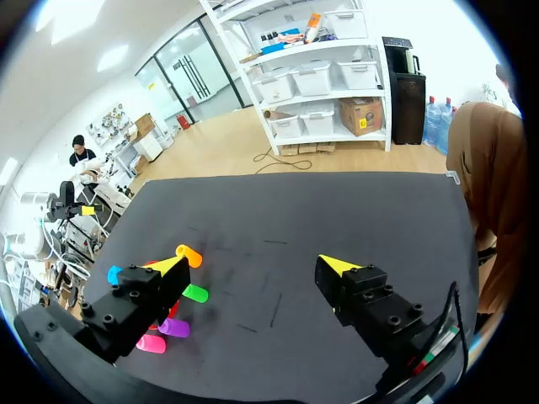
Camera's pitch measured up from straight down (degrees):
44
